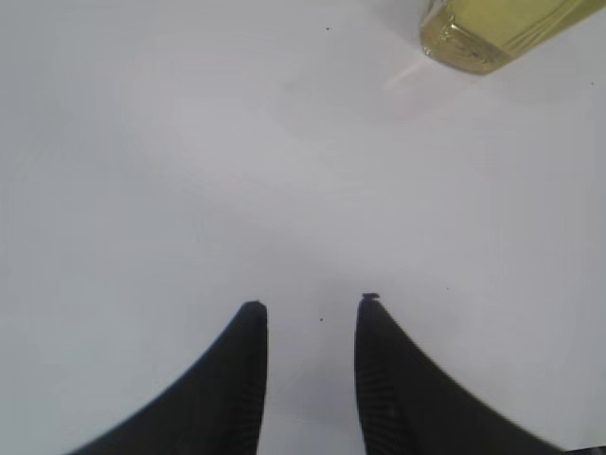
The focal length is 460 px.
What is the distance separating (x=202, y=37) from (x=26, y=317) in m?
0.210

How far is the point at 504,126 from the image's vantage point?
30.6cm

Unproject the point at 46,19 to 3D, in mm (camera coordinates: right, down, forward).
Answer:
(-162, -121, 296)

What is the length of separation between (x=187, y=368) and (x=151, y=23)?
0.222 m

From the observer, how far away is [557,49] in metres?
0.307

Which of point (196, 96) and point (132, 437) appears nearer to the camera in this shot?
point (132, 437)

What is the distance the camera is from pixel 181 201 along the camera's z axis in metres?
0.301

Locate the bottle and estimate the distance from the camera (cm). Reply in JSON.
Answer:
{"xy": [492, 32], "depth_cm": 25.9}

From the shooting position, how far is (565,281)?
31.0 centimetres

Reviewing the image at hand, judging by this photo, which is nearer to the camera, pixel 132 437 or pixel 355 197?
pixel 132 437

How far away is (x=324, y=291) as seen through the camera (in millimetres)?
304

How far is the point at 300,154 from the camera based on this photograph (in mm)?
302

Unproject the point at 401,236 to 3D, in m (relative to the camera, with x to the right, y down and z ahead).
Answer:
(0.064, 0.016, 0.305)

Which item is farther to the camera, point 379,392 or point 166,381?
point 166,381

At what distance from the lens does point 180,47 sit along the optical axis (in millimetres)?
299

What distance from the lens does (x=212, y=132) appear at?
0.986ft

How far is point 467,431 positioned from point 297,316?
0.797ft

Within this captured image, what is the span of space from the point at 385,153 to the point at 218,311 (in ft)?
0.492
